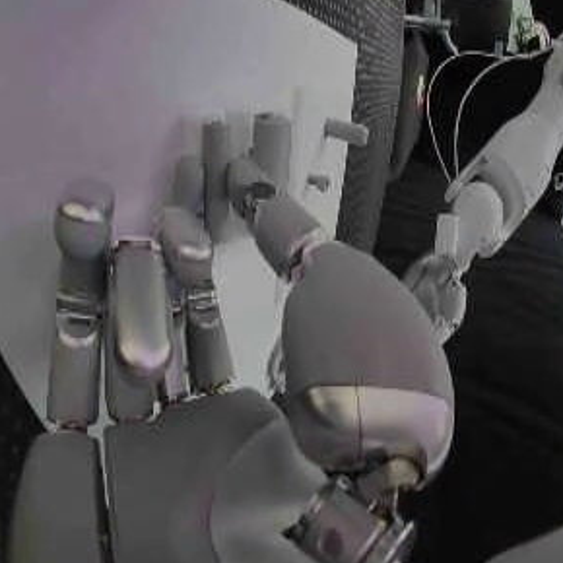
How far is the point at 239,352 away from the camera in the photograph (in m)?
0.242

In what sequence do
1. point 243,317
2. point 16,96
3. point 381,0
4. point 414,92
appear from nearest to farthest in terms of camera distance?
point 16,96 < point 243,317 < point 381,0 < point 414,92

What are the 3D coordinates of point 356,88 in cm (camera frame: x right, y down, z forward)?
(10.9, -20.4, 30.9)

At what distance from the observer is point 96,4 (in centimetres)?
5.8

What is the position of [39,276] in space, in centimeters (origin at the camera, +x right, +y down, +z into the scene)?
(-9.8, 0.2, 7.7)

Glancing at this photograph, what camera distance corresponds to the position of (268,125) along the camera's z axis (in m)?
0.134

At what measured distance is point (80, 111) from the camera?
71mm

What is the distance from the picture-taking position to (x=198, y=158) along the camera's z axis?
0.414 feet

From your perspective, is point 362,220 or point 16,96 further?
point 362,220

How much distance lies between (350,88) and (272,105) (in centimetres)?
17.8

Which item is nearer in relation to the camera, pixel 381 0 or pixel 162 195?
pixel 162 195

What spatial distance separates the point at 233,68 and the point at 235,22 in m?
0.023

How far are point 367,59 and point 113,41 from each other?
37.5 cm

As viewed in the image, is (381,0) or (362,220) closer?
(381,0)

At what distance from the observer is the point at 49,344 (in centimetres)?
8.9

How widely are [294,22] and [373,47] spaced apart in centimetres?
26.5

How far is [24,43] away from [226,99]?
0.107m

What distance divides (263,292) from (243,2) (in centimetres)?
18.9

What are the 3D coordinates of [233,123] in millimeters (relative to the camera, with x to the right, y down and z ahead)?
(-27, -76, 143)

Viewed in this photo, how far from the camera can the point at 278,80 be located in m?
0.164

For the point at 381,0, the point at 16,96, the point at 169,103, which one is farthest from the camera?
the point at 381,0

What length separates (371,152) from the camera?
1.541 feet

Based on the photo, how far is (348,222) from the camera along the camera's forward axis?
0.448 m
